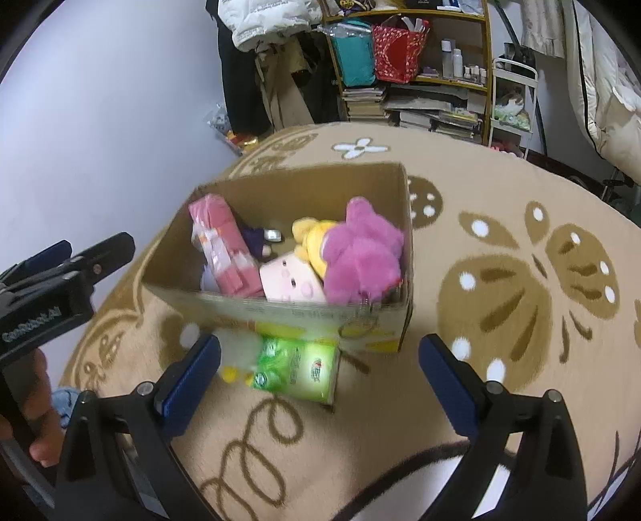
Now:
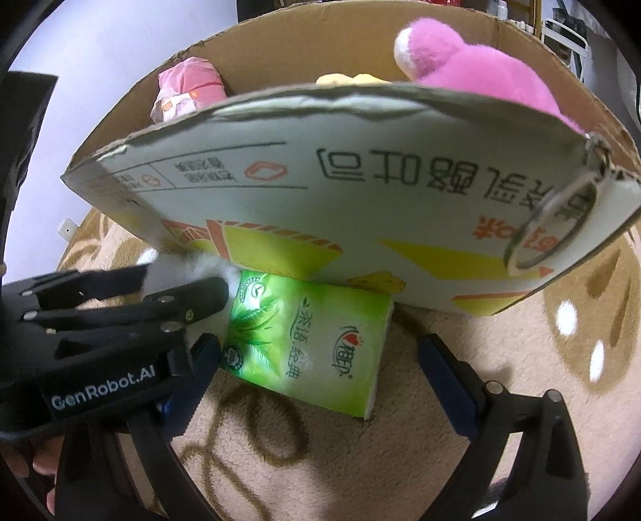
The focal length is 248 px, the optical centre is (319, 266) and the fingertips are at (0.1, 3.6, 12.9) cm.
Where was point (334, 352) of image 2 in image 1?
[311, 371]
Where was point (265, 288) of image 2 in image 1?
[277, 345]
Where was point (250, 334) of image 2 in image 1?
[270, 366]
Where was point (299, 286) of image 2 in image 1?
[293, 343]
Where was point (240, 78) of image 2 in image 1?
[241, 206]
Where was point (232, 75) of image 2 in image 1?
[236, 204]
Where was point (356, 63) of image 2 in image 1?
[316, 207]
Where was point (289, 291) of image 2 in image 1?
[288, 345]
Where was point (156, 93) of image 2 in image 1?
[190, 222]
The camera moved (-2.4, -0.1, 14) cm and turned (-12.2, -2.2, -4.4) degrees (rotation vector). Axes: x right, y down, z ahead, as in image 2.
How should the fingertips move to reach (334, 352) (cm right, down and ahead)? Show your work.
Same point in image 1: (311, 371)
Lens distortion: too large to triangulate
Estimated depth ≈ 9.8 cm
Right of the camera ≈ 0.6 cm
Down from the camera ≈ 3.6 cm
From the fingertips = (right, down, depth) − fingertips = (0.6, 3.6, 9.8) − (0.1, 3.6, 12.9) = (0.5, 0.0, -3.1) cm
Between the fingers? maybe
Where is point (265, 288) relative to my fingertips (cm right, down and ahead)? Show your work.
Same point in image 1: (277, 345)
Lens distortion: too large to triangulate
Estimated depth ≈ 11.4 cm
Right of the camera = (x − centre x) × depth ÷ focal length = (265 − 319) × 11.4 ÷ 248 = -2.5 cm
Down from the camera = (y − centre y) × depth ÷ focal length = (288 − 266) × 11.4 ÷ 248 = 1.0 cm
From the fingertips = (right, down, depth) − fingertips = (-2.5, 1.0, 11.4) − (0.1, 3.6, 12.9) = (-2.6, -2.6, -1.5) cm
Between the fingers? no
